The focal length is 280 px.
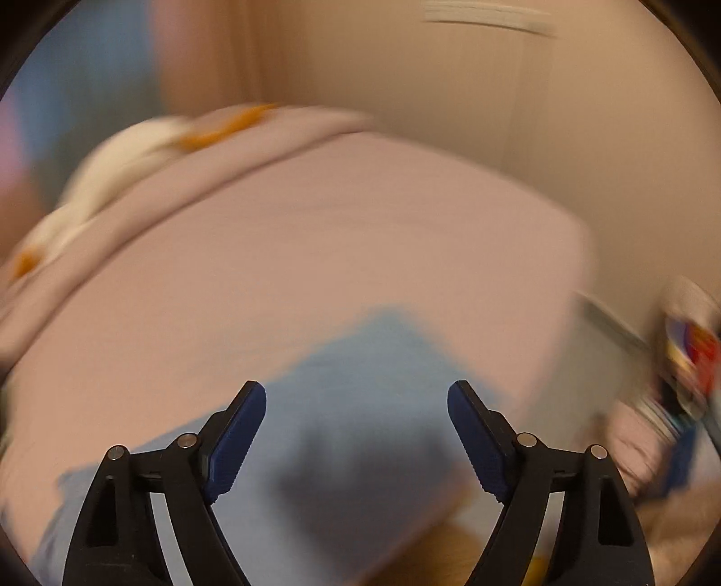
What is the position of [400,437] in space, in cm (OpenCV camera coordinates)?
(3.0, 8.9, 18.0)

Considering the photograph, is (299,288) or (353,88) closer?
(299,288)

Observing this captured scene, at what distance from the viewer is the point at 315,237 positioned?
0.329 metres

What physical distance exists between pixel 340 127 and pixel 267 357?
1.999 ft

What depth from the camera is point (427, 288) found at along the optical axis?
26.2 cm

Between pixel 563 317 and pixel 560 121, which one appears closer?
pixel 563 317

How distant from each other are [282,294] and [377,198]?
0.201m

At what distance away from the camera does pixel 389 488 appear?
6.22 inches

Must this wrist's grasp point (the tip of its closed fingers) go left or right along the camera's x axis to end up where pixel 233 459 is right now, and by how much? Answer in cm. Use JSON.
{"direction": "left", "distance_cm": 4.4}

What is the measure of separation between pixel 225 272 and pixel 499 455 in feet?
1.078

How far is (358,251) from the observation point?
303 mm

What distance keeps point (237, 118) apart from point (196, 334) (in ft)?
2.131

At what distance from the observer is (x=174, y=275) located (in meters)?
0.322

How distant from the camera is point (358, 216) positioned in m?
0.348

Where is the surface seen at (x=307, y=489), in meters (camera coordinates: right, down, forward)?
(-0.035, 0.123, 0.160)

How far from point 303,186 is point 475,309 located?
337 mm

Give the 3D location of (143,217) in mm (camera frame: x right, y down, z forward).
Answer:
(-427, -183, 409)

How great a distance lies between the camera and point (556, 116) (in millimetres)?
443

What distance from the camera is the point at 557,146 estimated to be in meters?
0.497

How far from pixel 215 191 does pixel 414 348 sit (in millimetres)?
501

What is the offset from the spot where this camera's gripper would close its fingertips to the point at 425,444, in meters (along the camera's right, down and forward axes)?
(0.046, 0.057, 0.046)

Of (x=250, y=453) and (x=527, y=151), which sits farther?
(x=527, y=151)

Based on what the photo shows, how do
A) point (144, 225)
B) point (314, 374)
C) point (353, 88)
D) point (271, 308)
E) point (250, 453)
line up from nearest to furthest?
point (250, 453) < point (314, 374) < point (271, 308) < point (144, 225) < point (353, 88)

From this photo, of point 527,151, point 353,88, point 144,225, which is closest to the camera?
point 144,225

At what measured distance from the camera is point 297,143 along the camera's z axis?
0.548m

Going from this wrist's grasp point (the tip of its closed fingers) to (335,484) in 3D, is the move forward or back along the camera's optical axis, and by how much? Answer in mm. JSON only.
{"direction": "forward", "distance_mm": 33}

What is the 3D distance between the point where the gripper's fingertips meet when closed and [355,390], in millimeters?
80
